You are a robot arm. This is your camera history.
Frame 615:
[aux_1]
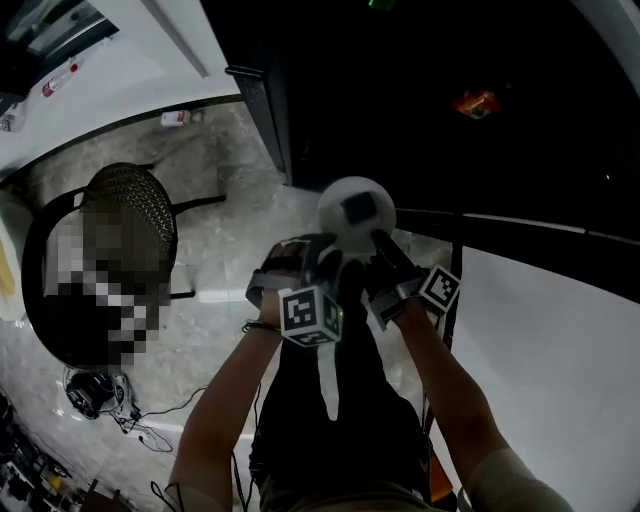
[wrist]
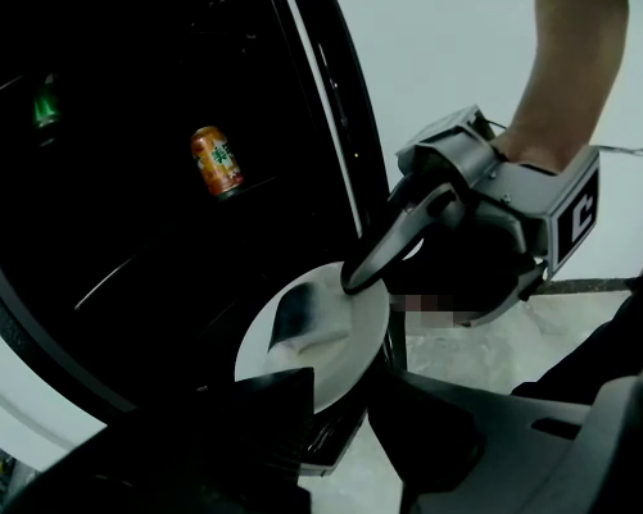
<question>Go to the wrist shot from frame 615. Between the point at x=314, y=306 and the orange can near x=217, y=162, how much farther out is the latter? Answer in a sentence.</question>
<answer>The depth offset of the orange can near x=217, y=162 relative to the point at x=314, y=306 is 0.120 m.</answer>
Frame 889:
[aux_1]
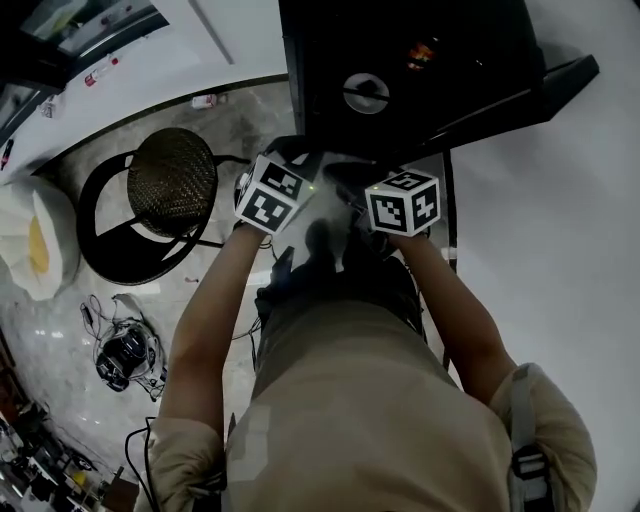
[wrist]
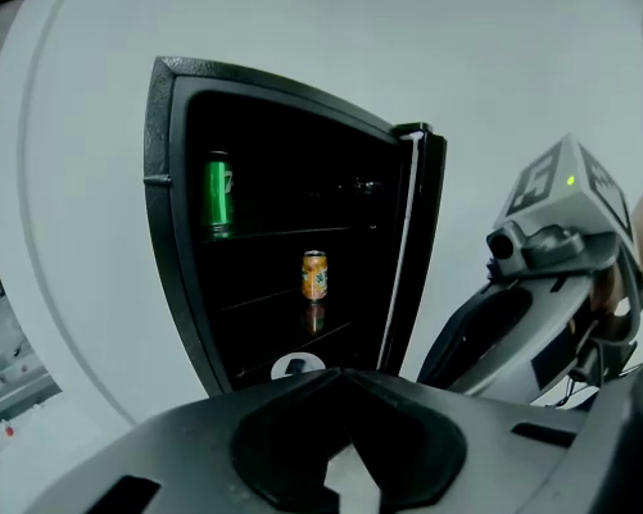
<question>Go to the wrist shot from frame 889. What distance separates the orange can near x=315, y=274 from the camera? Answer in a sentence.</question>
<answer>The estimated depth of the orange can near x=315, y=274 from the camera is 0.452 m.</answer>
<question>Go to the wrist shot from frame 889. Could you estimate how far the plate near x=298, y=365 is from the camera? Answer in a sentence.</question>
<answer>The plate near x=298, y=365 lies at roughly 0.490 m from the camera.</answer>
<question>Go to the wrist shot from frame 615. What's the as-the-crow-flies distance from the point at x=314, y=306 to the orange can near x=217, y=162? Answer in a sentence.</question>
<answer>Measured in 3D, the distance from the point at x=314, y=306 to the orange can near x=217, y=162 is 0.275 m.</answer>
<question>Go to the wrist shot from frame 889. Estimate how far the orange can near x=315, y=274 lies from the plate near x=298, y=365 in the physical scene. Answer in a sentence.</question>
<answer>The Euclidean distance from the plate near x=298, y=365 to the orange can near x=315, y=274 measures 0.269 m.</answer>
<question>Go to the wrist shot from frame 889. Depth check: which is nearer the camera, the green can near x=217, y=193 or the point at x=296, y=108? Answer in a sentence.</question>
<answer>Comparing the green can near x=217, y=193 and the point at x=296, y=108, the smaller distance from the camera belongs to the point at x=296, y=108.</answer>
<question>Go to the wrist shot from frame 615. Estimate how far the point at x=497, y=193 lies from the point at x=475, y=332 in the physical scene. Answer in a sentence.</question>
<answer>The actual distance between the point at x=475, y=332 and the point at x=497, y=193 is close to 0.754 m.</answer>
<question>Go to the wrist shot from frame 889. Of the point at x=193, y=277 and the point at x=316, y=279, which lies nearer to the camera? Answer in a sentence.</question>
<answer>Between the point at x=193, y=277 and the point at x=316, y=279, the one closer to the camera is the point at x=193, y=277.</answer>
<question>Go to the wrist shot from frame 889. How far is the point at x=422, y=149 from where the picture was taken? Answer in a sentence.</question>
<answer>In camera coordinates, the point at x=422, y=149 has a depth of 0.282 m.</answer>
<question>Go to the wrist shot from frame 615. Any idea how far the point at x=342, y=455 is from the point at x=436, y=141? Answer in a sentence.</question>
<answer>The direct distance between the point at x=342, y=455 and the point at x=436, y=141 works out to 0.707 m.</answer>
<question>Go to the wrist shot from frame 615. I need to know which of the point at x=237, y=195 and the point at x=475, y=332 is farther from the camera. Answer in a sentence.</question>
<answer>Seen from the camera, of the point at x=237, y=195 and the point at x=475, y=332 the further one is the point at x=475, y=332.</answer>
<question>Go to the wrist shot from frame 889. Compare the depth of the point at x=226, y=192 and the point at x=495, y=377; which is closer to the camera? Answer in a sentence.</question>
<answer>Between the point at x=495, y=377 and the point at x=226, y=192, the nearer to the camera turns out to be the point at x=495, y=377.</answer>
